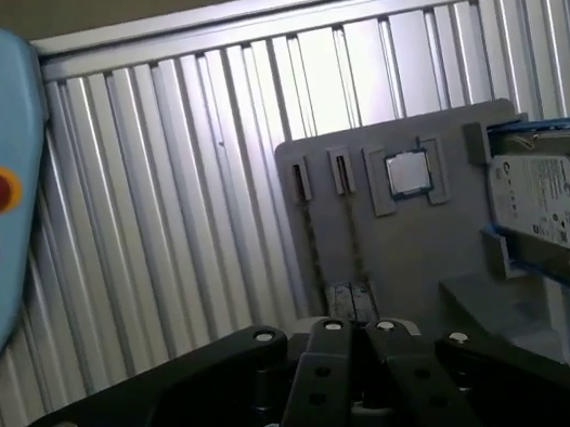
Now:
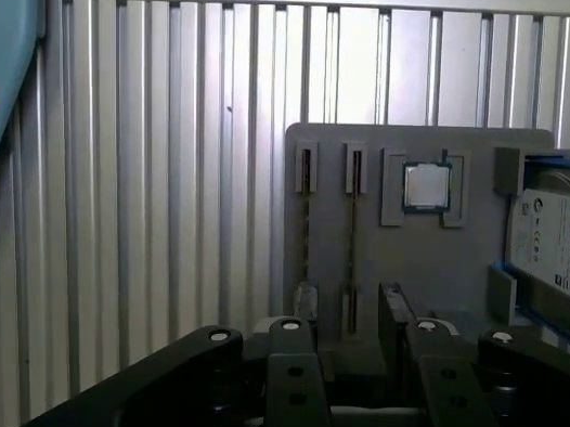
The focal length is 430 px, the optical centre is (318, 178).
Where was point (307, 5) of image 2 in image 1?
[268, 39]
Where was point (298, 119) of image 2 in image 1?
[283, 139]
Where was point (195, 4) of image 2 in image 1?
[171, 61]
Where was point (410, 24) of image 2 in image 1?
[362, 33]
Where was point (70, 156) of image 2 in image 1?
[94, 216]
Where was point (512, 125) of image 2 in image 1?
[472, 99]
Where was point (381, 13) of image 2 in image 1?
[335, 29]
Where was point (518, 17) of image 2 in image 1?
[456, 5]
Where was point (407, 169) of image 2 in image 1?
[388, 161]
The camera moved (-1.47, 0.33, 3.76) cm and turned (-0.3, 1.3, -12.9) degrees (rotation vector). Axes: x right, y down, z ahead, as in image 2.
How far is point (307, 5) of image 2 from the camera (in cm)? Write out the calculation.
Same point in image 1: (268, 39)
Lens distortion: small
Corrected for the turn = (268, 39) rotated by (0.3, -1.3, 12.9) degrees = (291, 27)
Parallax in y = 27 − 5 = 22 px
Pixels from centre = 27 − 178 = -151 px
Depth = (focal length × move down − pixels from centre × move ahead) ÷ parallax = (430 × 0.33 − (-151) × 3.76) ÷ 22 = (141.9 − (-567.76)) ÷ 22 = 709.66 ÷ 22 = 32.3 cm
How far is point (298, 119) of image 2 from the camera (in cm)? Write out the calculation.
Same point in image 1: (283, 139)
Lens distortion: small
Corrected for the turn = (283, 139) rotated by (0.3, -1.3, 12.9) degrees = (283, 129)
Parallax in x = 283 − 298 = -15 px
Pixels from centre = 283 − 318 = -35 px
Depth = (focal length × move right − pixels from centre × move ahead) ÷ parallax = (430 × (-1.47) − (-35) × 3.76) ÷ (-15) = (-632.1 − (-131.6)) ÷ (-15) = -500.5 ÷ (-15) = 33.4 cm
